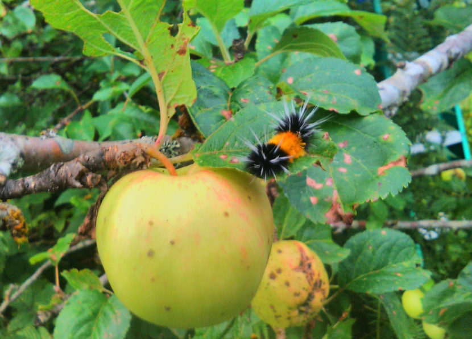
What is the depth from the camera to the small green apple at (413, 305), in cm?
37.3
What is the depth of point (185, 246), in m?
0.14
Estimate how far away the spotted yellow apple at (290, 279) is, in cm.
24.1
